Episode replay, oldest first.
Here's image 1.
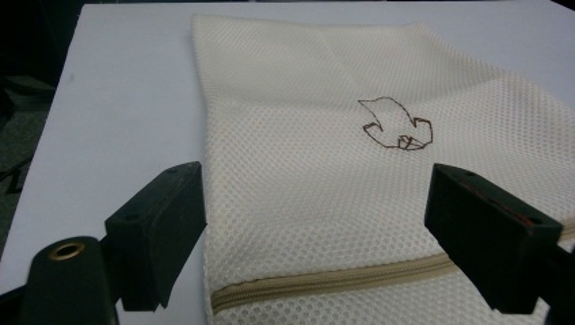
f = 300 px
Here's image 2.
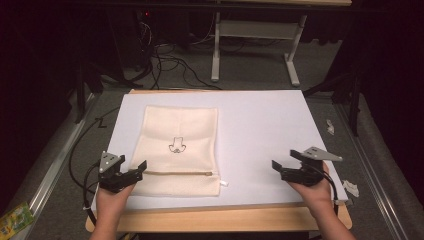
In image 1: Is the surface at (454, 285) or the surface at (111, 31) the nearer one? The surface at (454, 285)
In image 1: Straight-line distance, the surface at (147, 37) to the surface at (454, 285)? 0.331 meters
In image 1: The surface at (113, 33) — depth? 0.293 meters
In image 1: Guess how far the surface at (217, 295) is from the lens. 0.138 meters
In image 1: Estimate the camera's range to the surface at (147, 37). 0.296 meters
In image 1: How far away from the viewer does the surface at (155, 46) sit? 0.286 meters
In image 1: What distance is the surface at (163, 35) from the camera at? 0.300 meters
